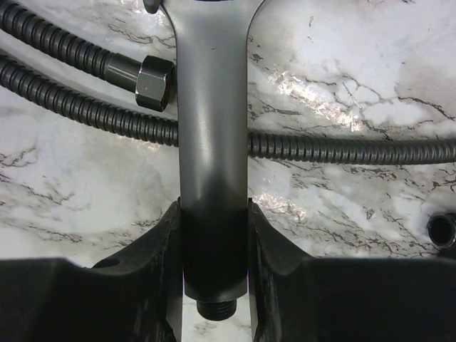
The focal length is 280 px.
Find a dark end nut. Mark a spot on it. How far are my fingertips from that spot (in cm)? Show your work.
Where the fingertips would meet: at (218, 209), depth ≈ 14.9 cm
Dark end nut: at (157, 73), depth ≈ 12.1 cm
Forward = object depth - fingertip depth = 12.1 - 14.9 = -2.8 cm
Right of the fingertips ≈ -2.5 cm
Down from the fingertips ≈ -6.3 cm
Total distance = √(forward² + right² + down²) = √((-2.8)² + (-2.5)² + (-6.3)²) = 7.3 cm
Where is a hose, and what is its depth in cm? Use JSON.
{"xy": [78, 107], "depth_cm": 13.4}
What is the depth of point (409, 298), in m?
0.031
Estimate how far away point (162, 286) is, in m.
0.089
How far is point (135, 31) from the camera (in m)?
0.134
